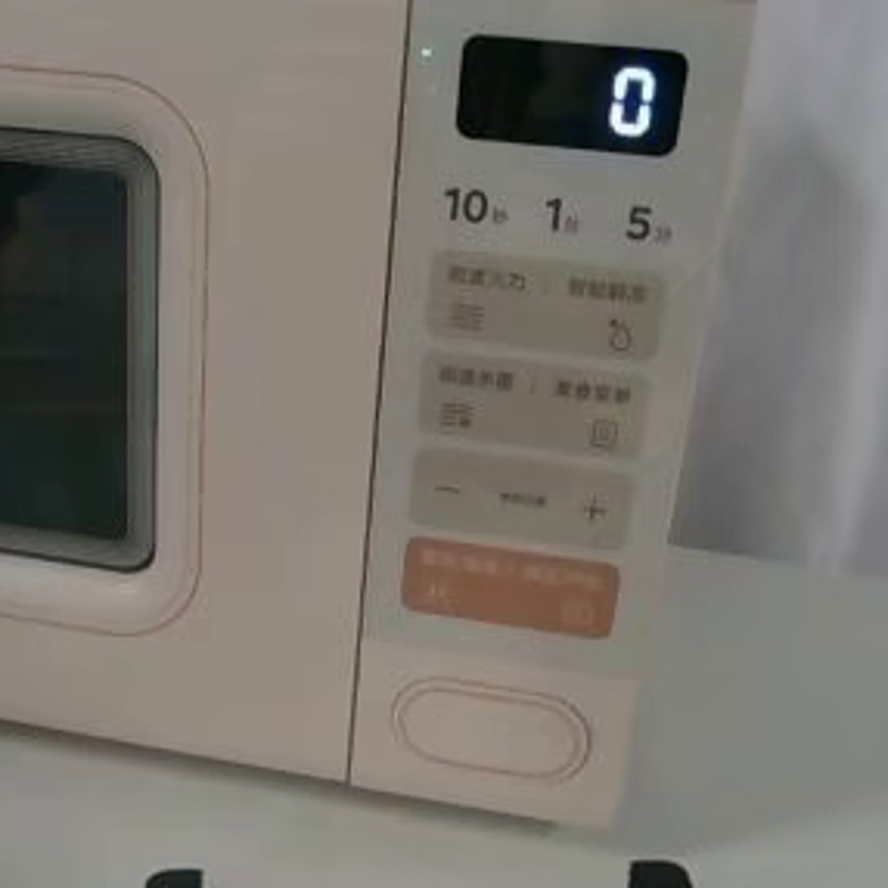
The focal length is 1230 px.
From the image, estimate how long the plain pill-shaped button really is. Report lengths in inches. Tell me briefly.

It's 2.2 inches long.

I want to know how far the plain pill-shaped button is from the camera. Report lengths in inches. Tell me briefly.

Somewhere near 14.0 inches.

